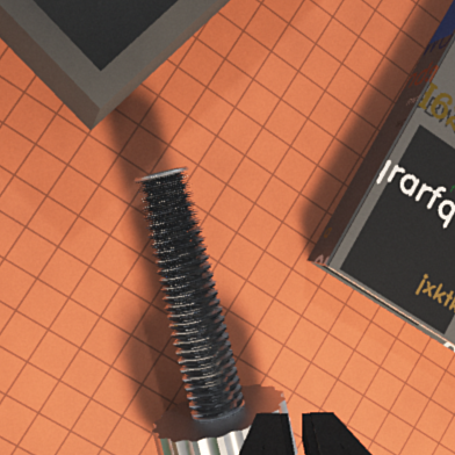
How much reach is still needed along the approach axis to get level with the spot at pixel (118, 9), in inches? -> About 5.6 inches.
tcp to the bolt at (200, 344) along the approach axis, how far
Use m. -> 0.103 metres more.
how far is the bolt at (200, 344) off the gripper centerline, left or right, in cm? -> Best guess: 2.3 centimetres left.
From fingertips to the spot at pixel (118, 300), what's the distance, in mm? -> Around 141 millimetres to the spot at pixel (118, 300).
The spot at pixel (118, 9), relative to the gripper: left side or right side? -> Left, no doubt.
